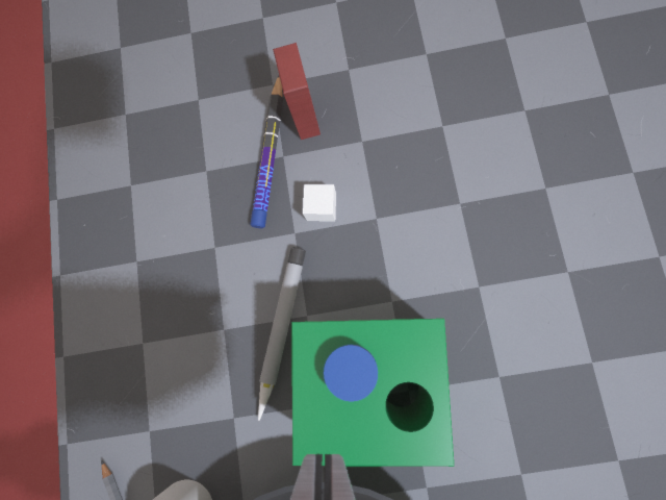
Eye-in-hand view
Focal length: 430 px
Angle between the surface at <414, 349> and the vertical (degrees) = 90
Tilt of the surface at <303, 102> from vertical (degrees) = 0
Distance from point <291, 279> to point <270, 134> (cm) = 10.8
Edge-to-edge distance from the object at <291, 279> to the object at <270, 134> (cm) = 2.5
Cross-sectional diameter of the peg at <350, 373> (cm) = 2.6
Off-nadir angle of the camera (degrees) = 11
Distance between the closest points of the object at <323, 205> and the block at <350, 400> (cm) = 7.2
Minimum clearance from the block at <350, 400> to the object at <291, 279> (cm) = 1.3
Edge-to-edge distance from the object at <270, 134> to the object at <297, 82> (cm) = 0.6
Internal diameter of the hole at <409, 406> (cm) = 2.4
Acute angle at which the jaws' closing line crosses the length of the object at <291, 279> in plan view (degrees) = 78
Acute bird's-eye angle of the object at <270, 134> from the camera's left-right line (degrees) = 83
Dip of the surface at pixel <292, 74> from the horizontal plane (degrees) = 0
